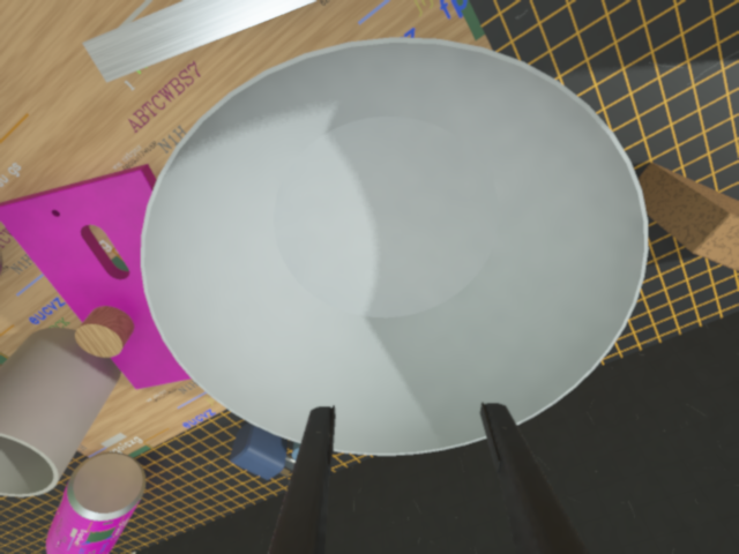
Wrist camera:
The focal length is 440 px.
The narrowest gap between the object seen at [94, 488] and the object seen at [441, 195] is 23.4 cm.
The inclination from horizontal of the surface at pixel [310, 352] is 55°.
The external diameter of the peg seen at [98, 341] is 3.2 cm.
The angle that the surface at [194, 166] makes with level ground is 68°.
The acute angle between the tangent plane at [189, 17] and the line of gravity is 90°.
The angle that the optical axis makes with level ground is 56°.
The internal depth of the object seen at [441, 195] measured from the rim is 8.7 cm.
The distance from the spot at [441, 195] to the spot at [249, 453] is 28.3 cm.
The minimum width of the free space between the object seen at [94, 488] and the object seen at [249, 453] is 10.3 cm.
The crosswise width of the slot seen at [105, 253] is 1.7 cm.
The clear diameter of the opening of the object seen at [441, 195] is 25.0 cm.
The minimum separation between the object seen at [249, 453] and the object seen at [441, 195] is 12.2 cm.
